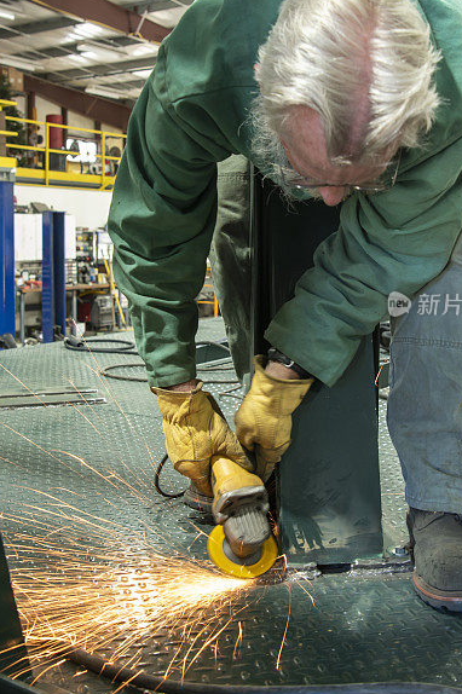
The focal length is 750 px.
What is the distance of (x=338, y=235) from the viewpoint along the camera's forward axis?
1385mm

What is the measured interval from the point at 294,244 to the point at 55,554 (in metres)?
0.77

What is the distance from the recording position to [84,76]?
1459 centimetres

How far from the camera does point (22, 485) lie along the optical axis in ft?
6.07

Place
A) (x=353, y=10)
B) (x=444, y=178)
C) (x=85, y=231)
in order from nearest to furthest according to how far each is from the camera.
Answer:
(x=353, y=10)
(x=444, y=178)
(x=85, y=231)

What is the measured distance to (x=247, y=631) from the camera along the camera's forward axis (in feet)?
3.98

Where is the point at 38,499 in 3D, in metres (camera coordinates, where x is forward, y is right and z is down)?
(1.76, -0.44, 0.35)

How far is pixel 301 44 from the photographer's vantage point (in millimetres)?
998

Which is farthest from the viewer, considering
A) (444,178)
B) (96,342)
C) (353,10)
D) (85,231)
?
(85,231)

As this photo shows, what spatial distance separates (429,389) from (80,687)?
0.75 meters

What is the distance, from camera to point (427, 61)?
3.28ft

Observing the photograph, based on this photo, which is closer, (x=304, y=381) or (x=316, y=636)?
(x=316, y=636)

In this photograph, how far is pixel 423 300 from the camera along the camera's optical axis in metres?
1.35

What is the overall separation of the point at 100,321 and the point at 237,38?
28.0 ft

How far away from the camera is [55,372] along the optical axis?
330 centimetres

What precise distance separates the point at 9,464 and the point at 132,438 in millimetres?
389

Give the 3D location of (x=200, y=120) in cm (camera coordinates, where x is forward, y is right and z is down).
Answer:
(132, -6, -40)

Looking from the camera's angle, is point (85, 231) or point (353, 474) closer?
point (353, 474)

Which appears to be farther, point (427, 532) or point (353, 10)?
point (427, 532)

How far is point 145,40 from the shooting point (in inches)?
429

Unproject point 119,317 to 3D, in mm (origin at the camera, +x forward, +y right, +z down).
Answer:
(10104, -1500, -403)

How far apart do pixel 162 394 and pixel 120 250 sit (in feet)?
1.01

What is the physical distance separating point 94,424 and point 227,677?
1429mm
